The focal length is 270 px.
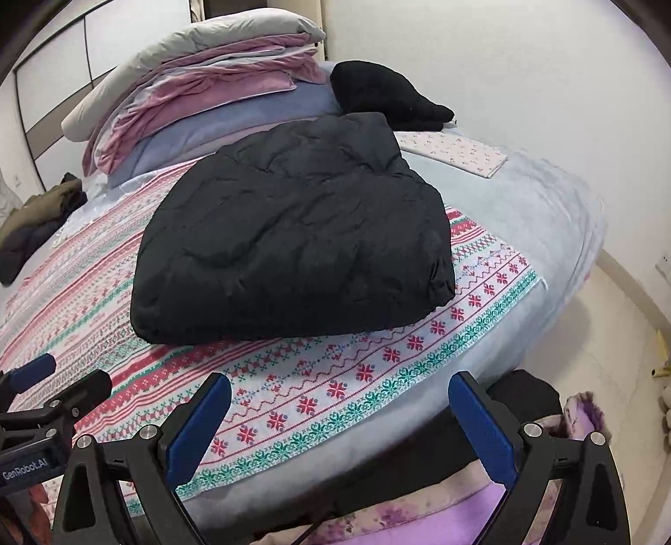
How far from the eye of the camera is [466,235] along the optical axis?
1.050ft

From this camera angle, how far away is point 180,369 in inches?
8.79

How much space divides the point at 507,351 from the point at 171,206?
0.378 meters

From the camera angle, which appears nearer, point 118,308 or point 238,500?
point 238,500

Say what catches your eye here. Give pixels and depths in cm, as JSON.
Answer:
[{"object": "small floral cloth", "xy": [457, 153], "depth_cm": 50.2}, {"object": "black padded jacket", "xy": [296, 244], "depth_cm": 16.8}, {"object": "pale blue blanket", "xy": [536, 209], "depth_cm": 36.0}, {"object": "patterned sheet", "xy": [374, 375], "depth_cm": 20.7}]

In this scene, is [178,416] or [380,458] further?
[380,458]

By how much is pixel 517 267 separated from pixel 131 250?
1.866ft

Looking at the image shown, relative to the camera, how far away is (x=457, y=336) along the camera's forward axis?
22.7 centimetres

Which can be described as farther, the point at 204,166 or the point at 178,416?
the point at 204,166

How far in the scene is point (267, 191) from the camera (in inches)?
8.33

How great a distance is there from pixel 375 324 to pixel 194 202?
0.186 metres

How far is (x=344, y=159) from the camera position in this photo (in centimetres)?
24.4

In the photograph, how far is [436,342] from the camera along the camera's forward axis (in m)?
0.224

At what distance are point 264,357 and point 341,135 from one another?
23.7 cm

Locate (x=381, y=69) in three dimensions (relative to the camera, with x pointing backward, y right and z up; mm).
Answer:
(-621, 129, 599)

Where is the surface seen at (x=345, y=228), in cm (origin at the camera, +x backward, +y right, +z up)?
(-17.7, 0.6, 2.9)

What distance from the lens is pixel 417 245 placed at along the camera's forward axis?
0.167m

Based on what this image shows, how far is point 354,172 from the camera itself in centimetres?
23.3
